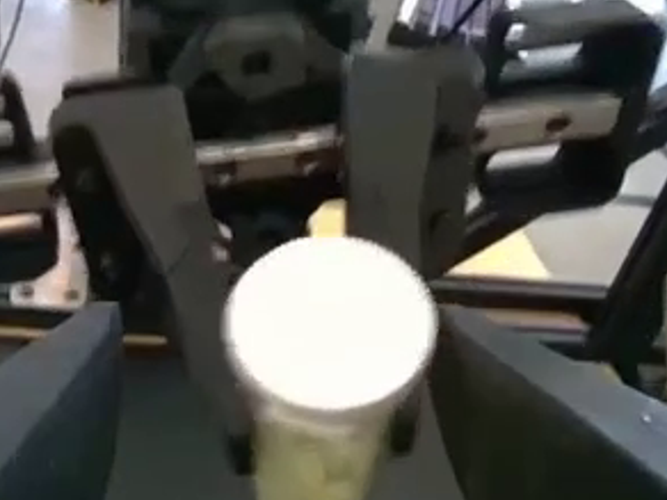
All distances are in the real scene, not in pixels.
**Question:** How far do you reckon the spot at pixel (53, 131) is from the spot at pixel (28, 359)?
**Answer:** Approximately 84 mm.

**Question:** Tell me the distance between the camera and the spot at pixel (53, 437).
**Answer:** Approximately 73 mm.

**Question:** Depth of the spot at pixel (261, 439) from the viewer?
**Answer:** Approximately 109 mm.

